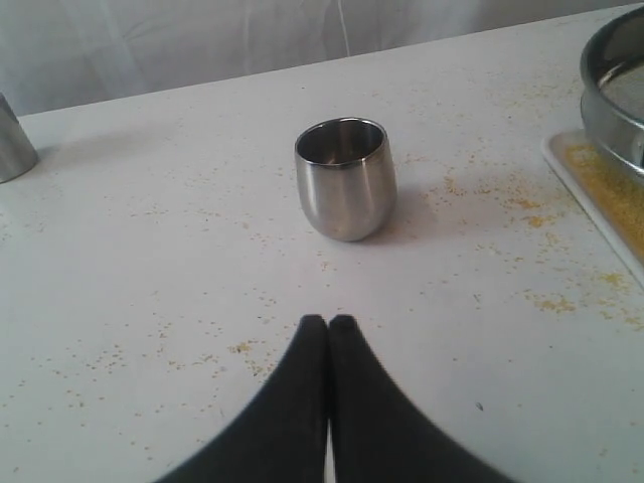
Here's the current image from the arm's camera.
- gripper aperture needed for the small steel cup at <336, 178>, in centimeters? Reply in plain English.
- The true width of the small steel cup at <336, 178> is 6.9 cm.
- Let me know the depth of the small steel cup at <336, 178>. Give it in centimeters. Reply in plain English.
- From the viewpoint of this photo, the small steel cup at <336, 178> is 33.0 cm away.
